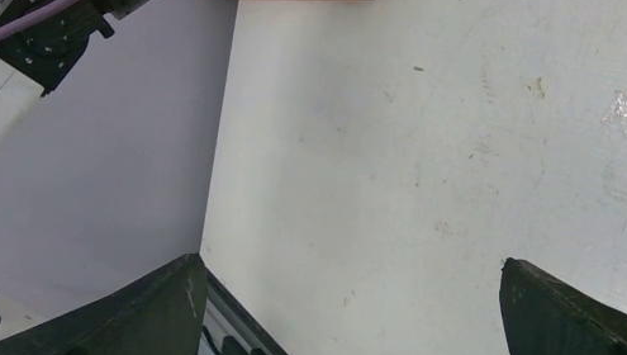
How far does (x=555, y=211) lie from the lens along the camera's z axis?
0.36 metres

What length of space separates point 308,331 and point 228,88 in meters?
0.38

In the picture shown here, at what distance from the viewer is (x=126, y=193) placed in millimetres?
833

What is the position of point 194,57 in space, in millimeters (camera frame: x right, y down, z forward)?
(-170, -173, 823)

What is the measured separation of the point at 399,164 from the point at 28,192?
21.05 inches

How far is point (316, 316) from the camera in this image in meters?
0.60

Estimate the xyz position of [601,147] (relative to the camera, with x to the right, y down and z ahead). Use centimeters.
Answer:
(18.3, -1.9, 33.5)

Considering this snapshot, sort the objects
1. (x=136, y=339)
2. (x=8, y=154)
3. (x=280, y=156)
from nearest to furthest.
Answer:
(x=136, y=339), (x=280, y=156), (x=8, y=154)

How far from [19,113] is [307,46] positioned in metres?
0.31

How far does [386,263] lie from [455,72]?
181 mm

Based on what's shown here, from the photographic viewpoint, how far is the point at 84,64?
0.76m

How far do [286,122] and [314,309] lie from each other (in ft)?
0.73

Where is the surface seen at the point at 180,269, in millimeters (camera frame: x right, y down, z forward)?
(-31, 22, 131)

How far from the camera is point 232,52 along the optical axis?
80.0 centimetres

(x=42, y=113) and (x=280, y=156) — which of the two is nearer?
(x=280, y=156)

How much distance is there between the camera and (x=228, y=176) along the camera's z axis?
0.79 metres

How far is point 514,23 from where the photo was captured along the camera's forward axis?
1.303 feet

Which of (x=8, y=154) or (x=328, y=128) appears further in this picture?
(x=8, y=154)

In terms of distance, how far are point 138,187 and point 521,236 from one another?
2.002 feet

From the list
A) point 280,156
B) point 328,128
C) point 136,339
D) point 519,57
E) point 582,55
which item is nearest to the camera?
point 136,339

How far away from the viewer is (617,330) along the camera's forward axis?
86 mm

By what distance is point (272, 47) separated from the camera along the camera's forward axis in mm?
704

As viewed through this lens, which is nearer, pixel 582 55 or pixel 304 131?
pixel 582 55
